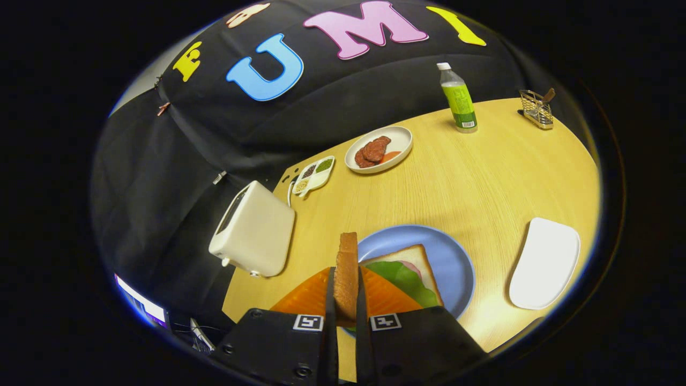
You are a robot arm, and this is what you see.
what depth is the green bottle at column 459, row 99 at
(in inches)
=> about 11in
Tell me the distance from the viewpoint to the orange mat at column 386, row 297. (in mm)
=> about 93mm
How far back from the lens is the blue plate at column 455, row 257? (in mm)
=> about 190mm
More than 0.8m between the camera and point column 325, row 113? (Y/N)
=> N
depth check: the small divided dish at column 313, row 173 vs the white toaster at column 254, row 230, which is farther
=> the small divided dish
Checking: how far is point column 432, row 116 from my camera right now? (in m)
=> about 0.48m
